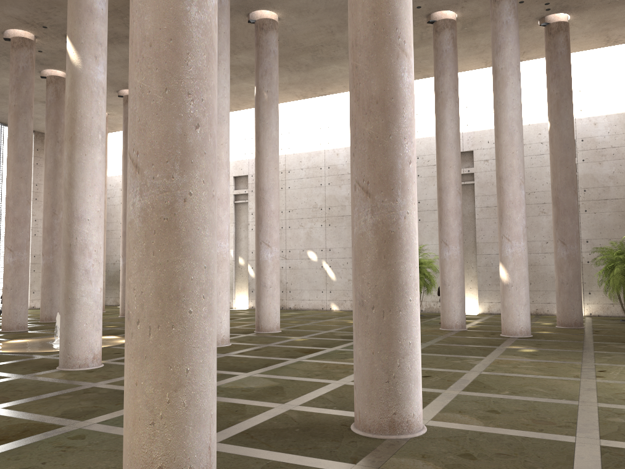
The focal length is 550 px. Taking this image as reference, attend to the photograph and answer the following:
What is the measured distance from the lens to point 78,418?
23.2ft

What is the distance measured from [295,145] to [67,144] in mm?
18561

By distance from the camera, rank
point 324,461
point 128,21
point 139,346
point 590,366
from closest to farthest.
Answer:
point 139,346 → point 324,461 → point 590,366 → point 128,21

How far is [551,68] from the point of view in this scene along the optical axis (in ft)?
61.0

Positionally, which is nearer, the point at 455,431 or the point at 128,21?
the point at 455,431

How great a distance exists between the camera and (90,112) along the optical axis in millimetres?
11183

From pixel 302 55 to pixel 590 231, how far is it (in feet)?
45.1

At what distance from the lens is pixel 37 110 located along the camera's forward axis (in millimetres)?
28405

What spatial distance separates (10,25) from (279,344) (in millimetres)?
14612

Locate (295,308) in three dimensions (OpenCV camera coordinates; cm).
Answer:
(-90, 383, 2842)

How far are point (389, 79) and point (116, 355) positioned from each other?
9.55 m

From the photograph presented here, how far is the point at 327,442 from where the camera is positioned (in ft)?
19.5

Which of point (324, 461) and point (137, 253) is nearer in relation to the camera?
point (137, 253)

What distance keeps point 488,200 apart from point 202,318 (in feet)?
71.0

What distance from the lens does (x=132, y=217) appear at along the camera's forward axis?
15.4 feet

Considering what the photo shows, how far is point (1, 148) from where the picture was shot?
30.7 metres

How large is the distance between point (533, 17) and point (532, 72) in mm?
5758

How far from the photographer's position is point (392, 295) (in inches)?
244

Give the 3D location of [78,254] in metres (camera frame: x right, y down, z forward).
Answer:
(-4.66, 0.40, 10.90)

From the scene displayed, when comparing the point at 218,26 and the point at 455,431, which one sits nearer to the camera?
the point at 455,431

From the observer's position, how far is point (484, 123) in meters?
24.7

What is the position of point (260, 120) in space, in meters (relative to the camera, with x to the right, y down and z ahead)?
(-1.71, -3.72, 17.86)

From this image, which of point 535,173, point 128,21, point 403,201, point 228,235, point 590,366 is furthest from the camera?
point 535,173
